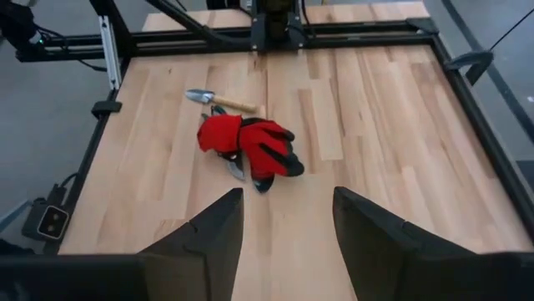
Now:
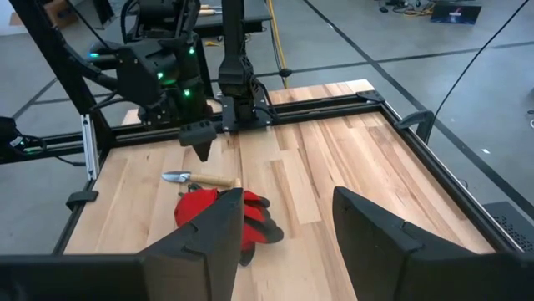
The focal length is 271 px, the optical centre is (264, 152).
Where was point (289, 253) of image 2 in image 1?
[308, 187]
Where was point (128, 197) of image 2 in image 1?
[151, 112]
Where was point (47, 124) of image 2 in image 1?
[64, 19]
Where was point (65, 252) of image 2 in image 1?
[93, 162]
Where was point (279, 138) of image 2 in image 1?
[310, 64]
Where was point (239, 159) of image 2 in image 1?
[266, 83]
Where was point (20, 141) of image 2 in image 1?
[39, 39]
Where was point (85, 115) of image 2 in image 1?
[103, 17]
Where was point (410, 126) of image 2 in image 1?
[461, 67]
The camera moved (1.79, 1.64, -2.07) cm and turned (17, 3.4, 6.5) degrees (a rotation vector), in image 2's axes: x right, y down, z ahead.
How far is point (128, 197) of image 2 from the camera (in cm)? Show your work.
Same point in image 1: (151, 112)
Lens distortion: small
Corrected for the turn = (151, 112) rotated by (-17, -3.4, -6.5) degrees = (131, 207)
Shift in y = 207 - 197 = 10 px
Pixels from centre = 207 - 152 = 55 px
Depth = (focal length * move down - pixels from centre * move ahead) / shift = (271 * 1.64 - 55 * (-2.07)) / 10 = (444.44 - (-113.85)) / 10 = 558.29 / 10 = 55.8 cm
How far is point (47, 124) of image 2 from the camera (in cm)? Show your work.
Same point in image 1: (64, 19)
Lens distortion: small
Corrected for the turn = (64, 19) rotated by (-17, -3.4, -6.5) degrees = (47, 127)
Shift in y = 127 - 124 = 3 px, too small to triangulate
Depth by eye ≈ 238.4 cm
